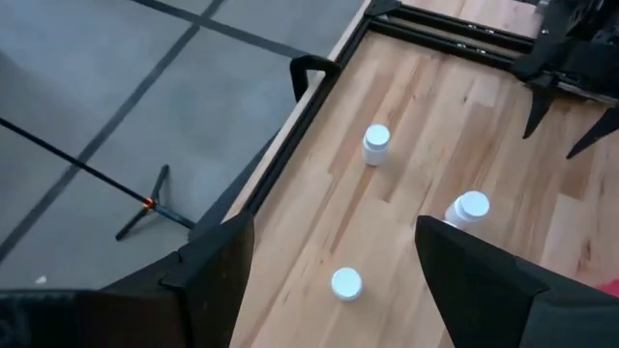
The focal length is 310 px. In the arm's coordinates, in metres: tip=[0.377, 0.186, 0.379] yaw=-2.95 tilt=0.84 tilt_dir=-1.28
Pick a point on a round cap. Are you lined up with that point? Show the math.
Round cap: at (346, 284)
Going straight down, the gripper lands at: (351, 315)
Gap right in the picture ≈ -0.003 m
Gap up in the picture ≈ 0.030 m
Picture right, in the arm's axes = (cos(yaw), sin(yaw)) = (cos(-2.95), sin(-2.95)) = (-0.982, -0.190)
Picture up, in the arm's axes = (-sin(yaw), cos(yaw)) = (0.190, -0.982)
Move = gap right × picture right + gap up × picture up = -0.003 × (-0.982, -0.190) + 0.030 × (0.190, -0.982) = (0.009, -0.029) m
New position = tip + move = (0.377, 0.186) + (0.009, -0.029) = (0.386, 0.157) m
Distance to move = √(0.009² + (-0.029)²) = 0.030 m
Lined up (within 0.02 m)? 0.030 ≥ 0.02, so no
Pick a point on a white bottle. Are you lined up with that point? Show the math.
White bottle: at (377, 136)
Going straight down, the gripper lands at: (351, 315)
Gap right in the picture ≈ 0.055 m
Gap up in the picture ≈ 0.240 m
Picture right, in the arm's axes = (cos(yaw), sin(yaw)) = (cos(-2.95), sin(-2.95)) = (-0.982, -0.190)
Picture up, in the arm's axes = (-sin(yaw), cos(yaw)) = (0.190, -0.982)
Move = gap right × picture right + gap up × picture up = 0.055 × (-0.982, -0.190) + 0.240 × (0.190, -0.982) = (-0.008, -0.246) m
New position = tip + move = (0.377, 0.186) + (-0.008, -0.246) = (0.369, -0.060) m
Distance to move = √((-0.008)² + (-0.246)²) = 0.246 m
Lined up (within 0.02 m)? 0.246 ≥ 0.02, so no
